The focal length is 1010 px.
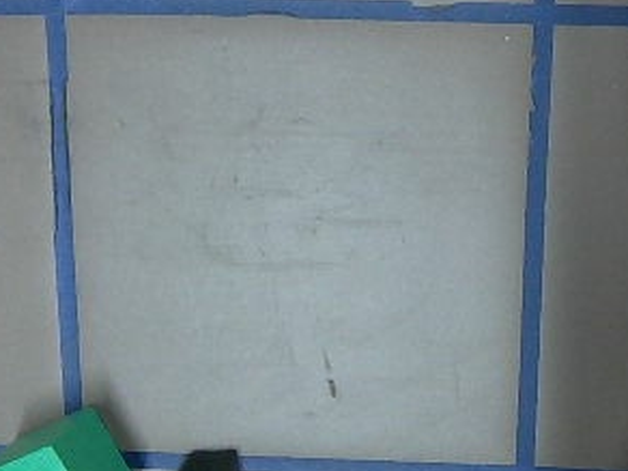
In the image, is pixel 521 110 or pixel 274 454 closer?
pixel 521 110

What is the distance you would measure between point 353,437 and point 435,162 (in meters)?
0.153

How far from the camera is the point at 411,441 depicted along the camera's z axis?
0.530m

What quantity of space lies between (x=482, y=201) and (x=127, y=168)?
180 mm

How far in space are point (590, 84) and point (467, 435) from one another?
7.58 inches

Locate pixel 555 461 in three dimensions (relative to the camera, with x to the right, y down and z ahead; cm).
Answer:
(12.6, 11.9, 51.7)

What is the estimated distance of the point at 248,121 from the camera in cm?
51.1

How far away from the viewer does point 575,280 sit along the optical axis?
1.627ft

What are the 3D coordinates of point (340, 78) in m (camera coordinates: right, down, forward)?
(0.013, -0.077, 0.497)

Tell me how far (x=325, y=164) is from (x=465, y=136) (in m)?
0.071

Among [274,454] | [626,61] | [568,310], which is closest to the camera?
[626,61]

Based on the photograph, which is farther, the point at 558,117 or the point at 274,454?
the point at 274,454

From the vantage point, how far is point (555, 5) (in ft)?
1.542

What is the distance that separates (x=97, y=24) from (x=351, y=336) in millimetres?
200

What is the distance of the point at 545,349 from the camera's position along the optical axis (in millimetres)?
506

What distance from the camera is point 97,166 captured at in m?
0.530

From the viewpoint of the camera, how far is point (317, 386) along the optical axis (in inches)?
20.99

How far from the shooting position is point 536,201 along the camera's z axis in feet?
1.612

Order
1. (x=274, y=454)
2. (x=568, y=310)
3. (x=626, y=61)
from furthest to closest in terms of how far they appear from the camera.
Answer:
(x=274, y=454), (x=568, y=310), (x=626, y=61)

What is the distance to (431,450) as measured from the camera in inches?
20.82

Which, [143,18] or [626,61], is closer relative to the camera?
[626,61]

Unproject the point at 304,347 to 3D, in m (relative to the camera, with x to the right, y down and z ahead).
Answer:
(-0.004, 0.058, 0.530)

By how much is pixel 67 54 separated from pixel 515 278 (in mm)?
249
